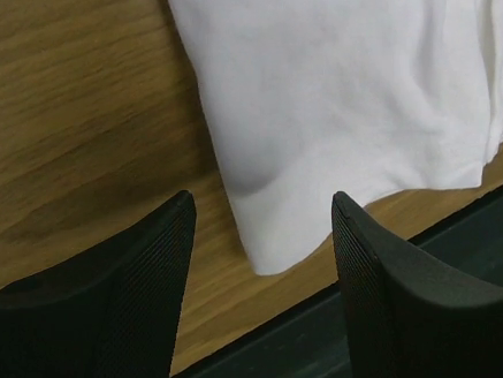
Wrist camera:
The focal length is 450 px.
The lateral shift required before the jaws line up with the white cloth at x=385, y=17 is 0.043 metres right.
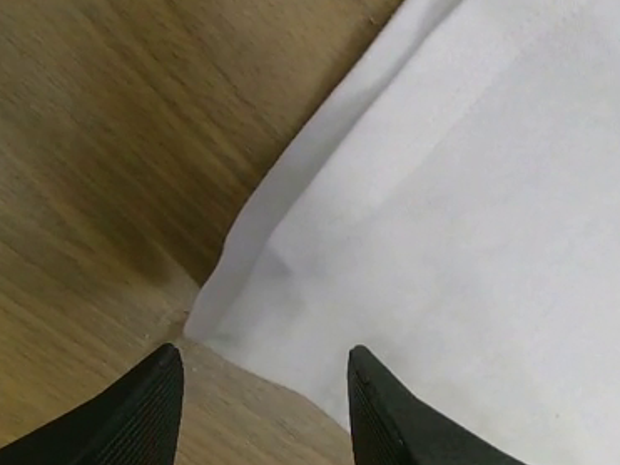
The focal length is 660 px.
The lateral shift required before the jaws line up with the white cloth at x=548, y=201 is 0.077 metres right.
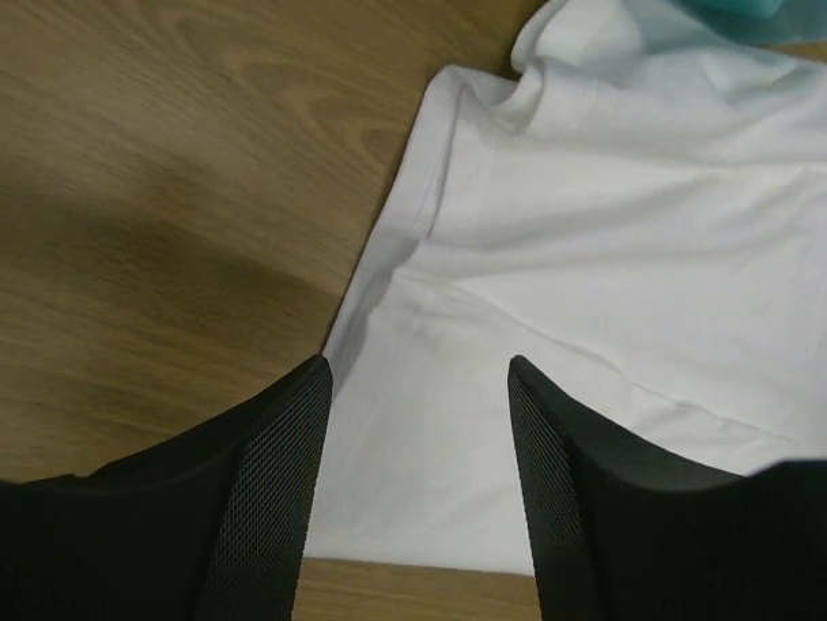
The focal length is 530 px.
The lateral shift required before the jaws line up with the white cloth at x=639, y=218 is 0.106 metres right.
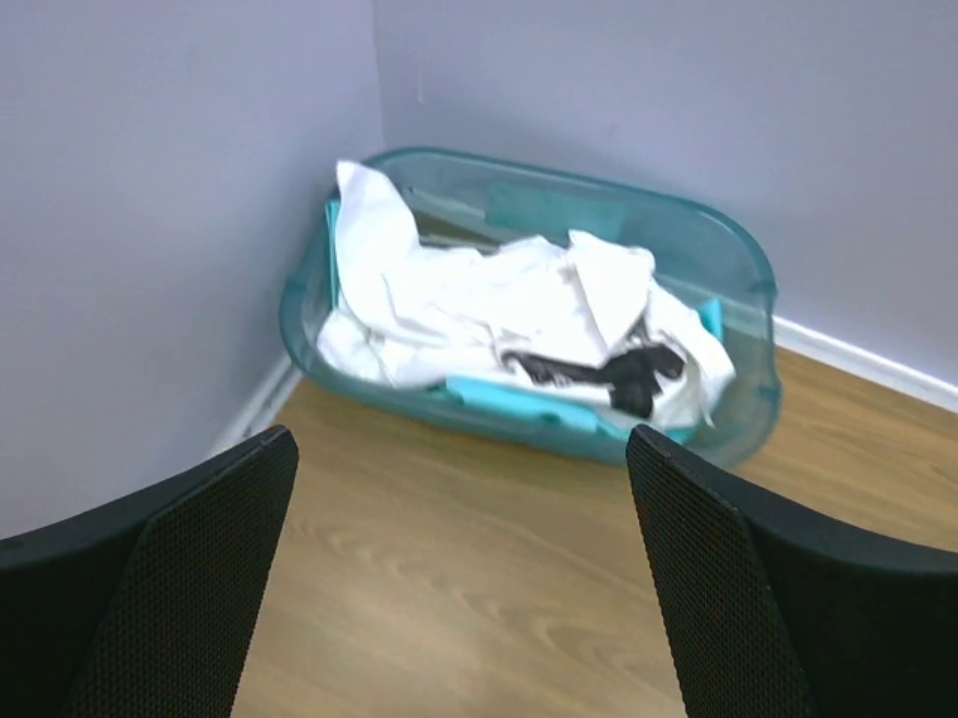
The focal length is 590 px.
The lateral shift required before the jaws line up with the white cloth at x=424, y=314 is 0.038 metres left.
